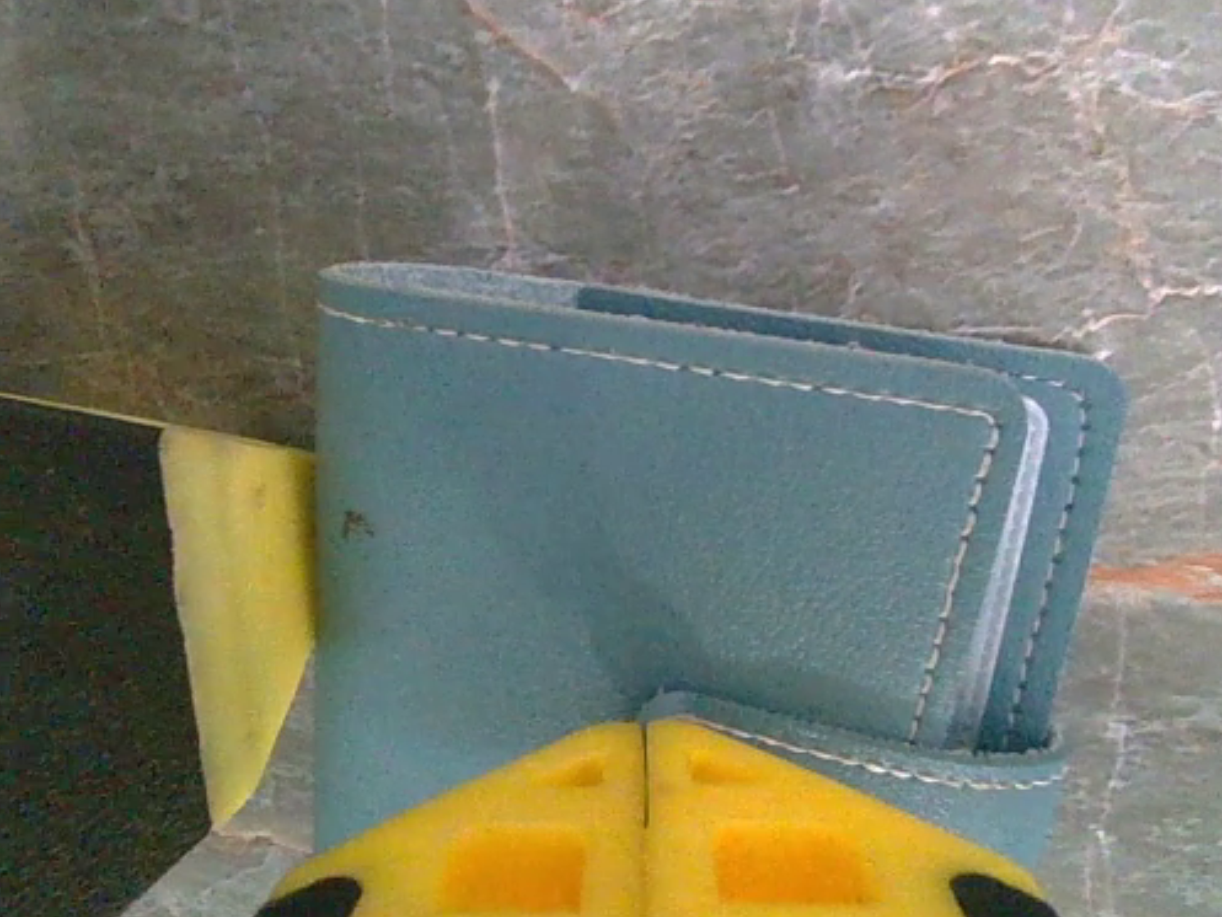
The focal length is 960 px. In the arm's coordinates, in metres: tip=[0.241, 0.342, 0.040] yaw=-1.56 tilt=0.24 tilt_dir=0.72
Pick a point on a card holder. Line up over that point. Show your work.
Card holder: at (665, 512)
Spot straight below the gripper: (683, 645)
Offset right in the picture ≈ 0.001 m
Offset up in the picture ≈ 0.025 m
Picture right, in the arm's axes = (cos(yaw), sin(yaw)) = (cos(-1.56), sin(-1.56)) = (0.011, -1.000)
Picture up, in the arm's axes = (-sin(yaw), cos(yaw)) = (1.000, 0.011)
Move = offset right × picture right + offset up × picture up = 0.001 × (0.011, -1.000) + 0.025 × (1.000, 0.011) = (0.025, -0.001) m
Target = tip + move = (0.241, 0.342) + (0.025, -0.001) = (0.266, 0.341) m
Distance to move = √(0.025² + (-0.001)²) = 0.025 m
Lined up already (within 0.02 m)? 0.025 ≥ 0.02, so no
